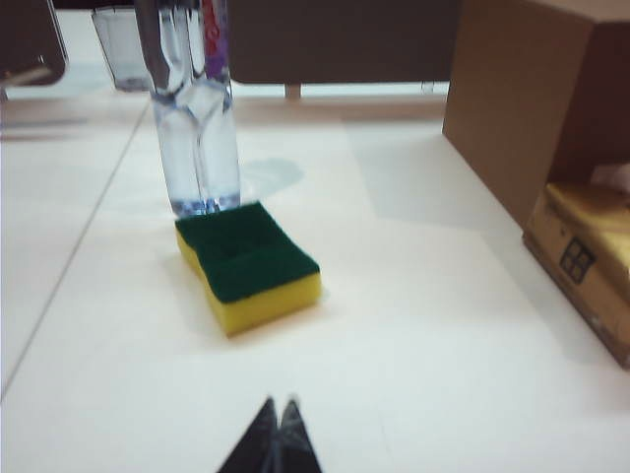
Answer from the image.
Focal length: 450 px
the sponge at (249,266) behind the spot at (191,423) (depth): 6.1 centimeters
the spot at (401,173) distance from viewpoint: 47.6 centimeters
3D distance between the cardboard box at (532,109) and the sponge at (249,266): 26.0 centimeters
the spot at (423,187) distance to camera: 45.2 centimeters
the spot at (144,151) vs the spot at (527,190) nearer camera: the spot at (527,190)
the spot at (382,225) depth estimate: 39.2 centimeters
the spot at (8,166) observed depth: 46.2 centimeters
